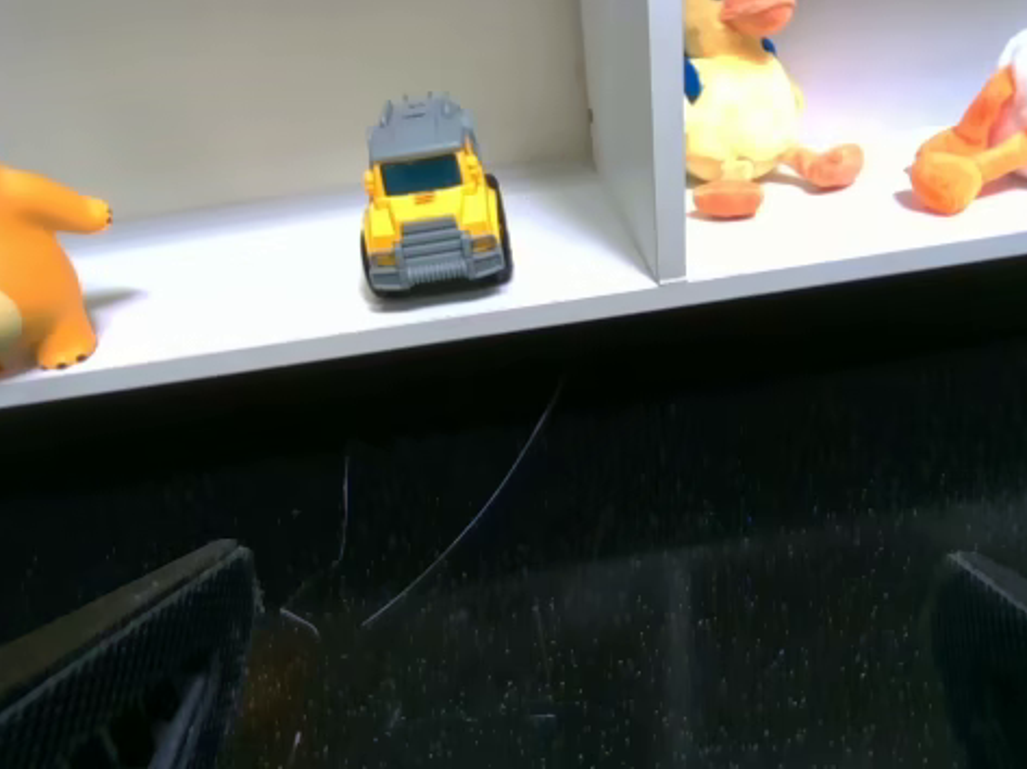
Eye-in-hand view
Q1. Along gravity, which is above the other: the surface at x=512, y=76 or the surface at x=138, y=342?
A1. the surface at x=512, y=76

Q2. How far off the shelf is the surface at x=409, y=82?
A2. around 2.2 in

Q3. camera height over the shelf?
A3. around 5.7 in

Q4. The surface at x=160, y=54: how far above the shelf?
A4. around 3.5 in

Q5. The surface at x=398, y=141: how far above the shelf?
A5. around 2.5 in

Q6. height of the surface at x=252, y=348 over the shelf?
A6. around 0.0 in

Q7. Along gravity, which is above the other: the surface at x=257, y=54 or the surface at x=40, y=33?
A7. the surface at x=40, y=33

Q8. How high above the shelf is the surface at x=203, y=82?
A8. around 2.8 in

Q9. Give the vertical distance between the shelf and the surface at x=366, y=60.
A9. around 2.8 in

